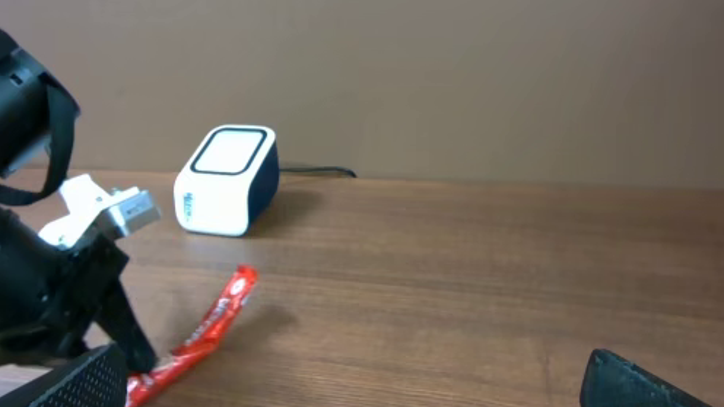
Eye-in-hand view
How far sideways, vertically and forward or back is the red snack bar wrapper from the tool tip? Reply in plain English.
Head 14.2 centimetres to the left, 17.7 centimetres down and 16.5 centimetres forward.

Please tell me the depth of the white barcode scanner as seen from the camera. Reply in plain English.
About 50.0 centimetres.

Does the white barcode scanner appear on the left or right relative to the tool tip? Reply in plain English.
I'm going with left.

